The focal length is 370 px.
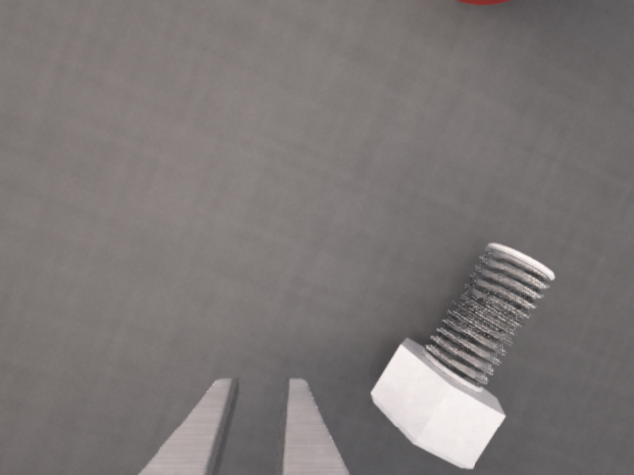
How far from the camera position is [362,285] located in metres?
0.12

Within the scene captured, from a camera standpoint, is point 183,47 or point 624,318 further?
point 624,318

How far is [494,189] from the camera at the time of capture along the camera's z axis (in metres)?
0.12

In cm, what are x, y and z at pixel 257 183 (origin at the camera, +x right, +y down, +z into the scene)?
(-1.8, -1.6, 11.3)

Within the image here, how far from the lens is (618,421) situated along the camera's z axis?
13.9cm

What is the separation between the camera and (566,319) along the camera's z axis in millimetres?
131

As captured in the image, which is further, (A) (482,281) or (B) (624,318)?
(B) (624,318)

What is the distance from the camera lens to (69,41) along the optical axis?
103 millimetres

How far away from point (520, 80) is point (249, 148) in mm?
89

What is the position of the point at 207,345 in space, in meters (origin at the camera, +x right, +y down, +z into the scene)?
(-0.034, 0.034, 0.117)

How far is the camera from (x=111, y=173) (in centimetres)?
10.8

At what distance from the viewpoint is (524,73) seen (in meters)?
0.12

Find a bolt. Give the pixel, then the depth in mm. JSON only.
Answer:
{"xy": [456, 364], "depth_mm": 105}

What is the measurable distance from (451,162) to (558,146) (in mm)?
37

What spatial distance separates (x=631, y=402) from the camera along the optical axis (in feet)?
0.46

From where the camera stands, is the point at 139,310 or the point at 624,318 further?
the point at 624,318

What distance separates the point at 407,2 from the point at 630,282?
122 mm

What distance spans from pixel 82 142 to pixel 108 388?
7.5 cm
